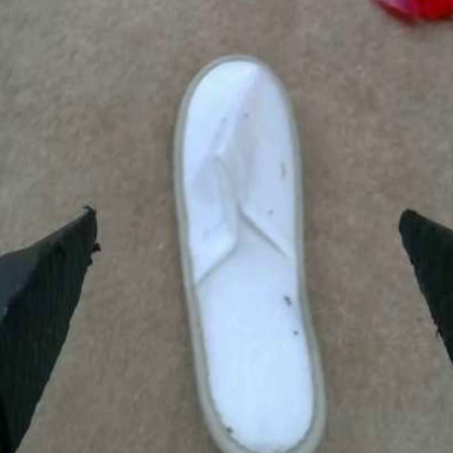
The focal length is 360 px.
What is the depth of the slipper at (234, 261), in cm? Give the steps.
Real size ≈ 9.2 cm
Edges: (182, 267), (302, 254)
Apparent size = sqrt((302 - 182)^2 + (267 - 254)^2) = 121 px
Distance = focal length * real size / apparent size = 360 * 9.2 / 121 = 27.4 cm
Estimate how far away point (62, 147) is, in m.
0.318
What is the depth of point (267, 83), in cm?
32.2
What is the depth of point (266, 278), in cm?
25.6
